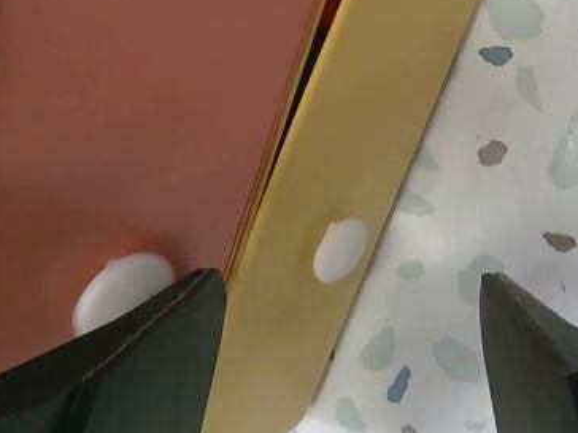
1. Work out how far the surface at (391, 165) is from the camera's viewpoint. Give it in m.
The estimated depth of the surface at (391, 165) from the camera is 0.198 meters.
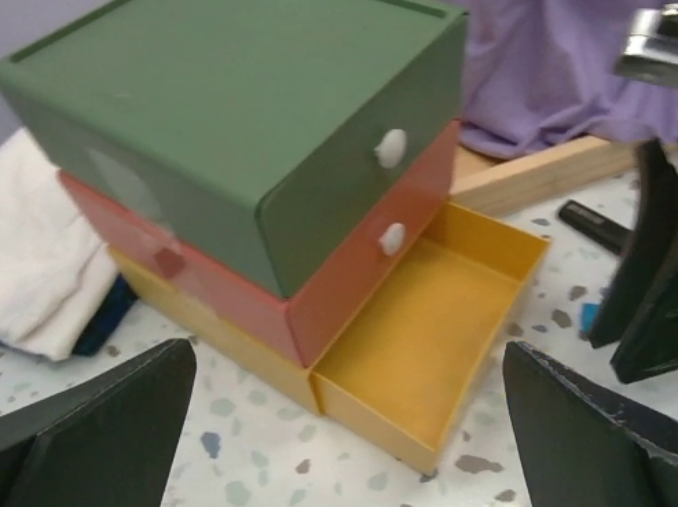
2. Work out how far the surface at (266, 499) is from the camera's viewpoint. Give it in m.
The estimated depth of the surface at (266, 499) from the camera is 0.355 meters.
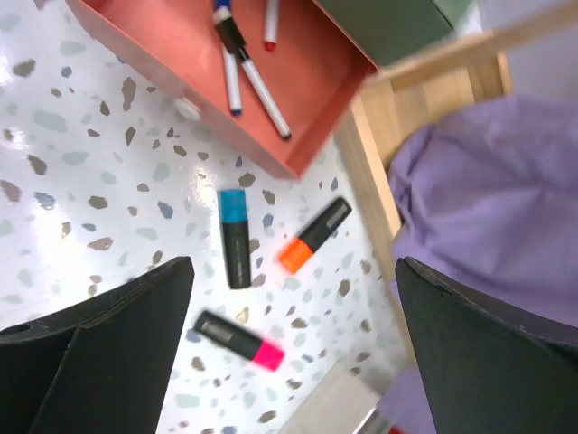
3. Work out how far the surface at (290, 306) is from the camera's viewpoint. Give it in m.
The estimated depth of the surface at (290, 306) from the camera is 0.413 meters.
